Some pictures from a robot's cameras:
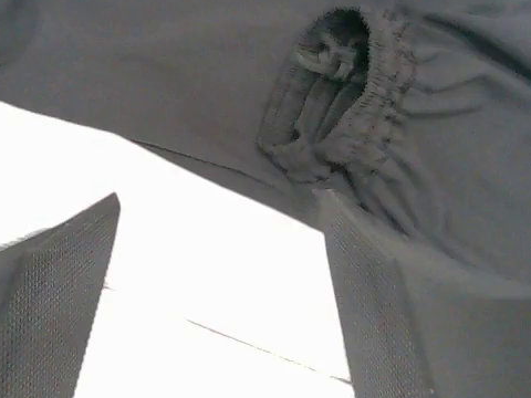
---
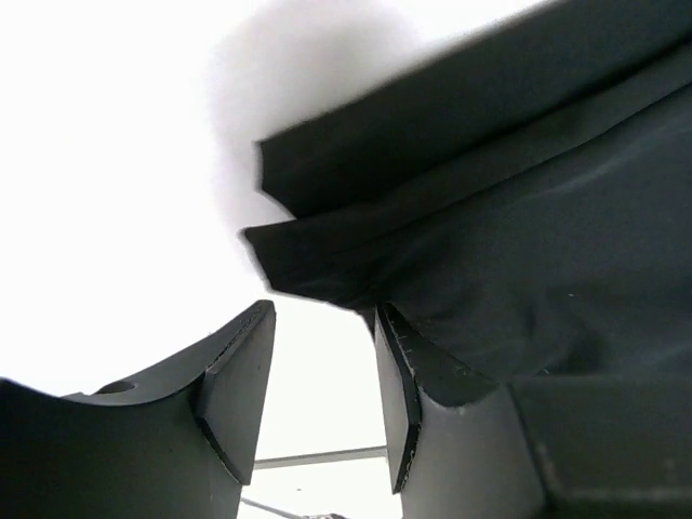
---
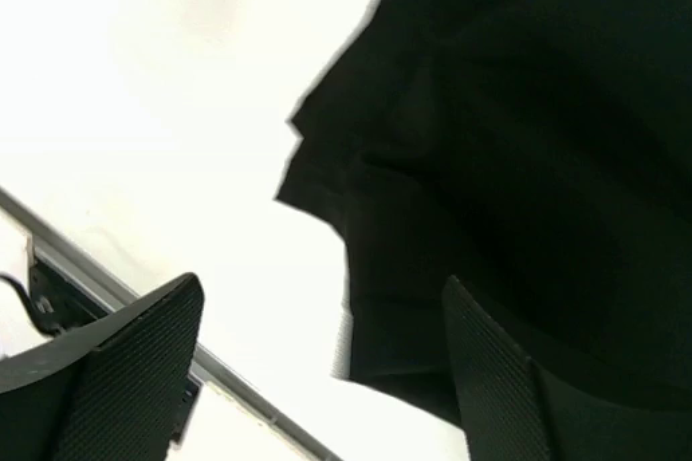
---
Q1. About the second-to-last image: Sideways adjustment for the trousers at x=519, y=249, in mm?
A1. Maybe 68 mm to the right.

